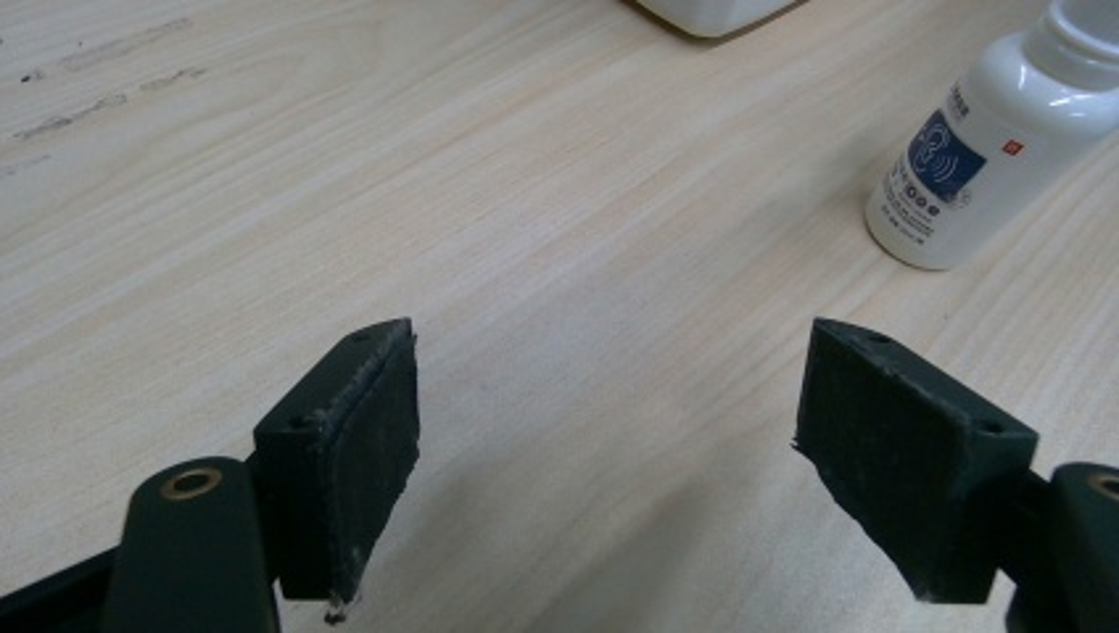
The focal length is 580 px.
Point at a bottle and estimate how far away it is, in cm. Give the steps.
Location: (985, 146)
Endpoints: (958, 78), (1050, 183)
Size in the image = √((1050 − 958)² + (183 − 78)²) = 140 px
Actual size ≈ 3.0 cm
Depth = focal length × actual size ÷ size in the image = 580 × 3.0 ÷ 140 = 12.4 cm
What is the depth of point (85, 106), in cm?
16.7
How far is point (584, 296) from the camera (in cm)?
14.6
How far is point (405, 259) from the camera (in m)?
0.15
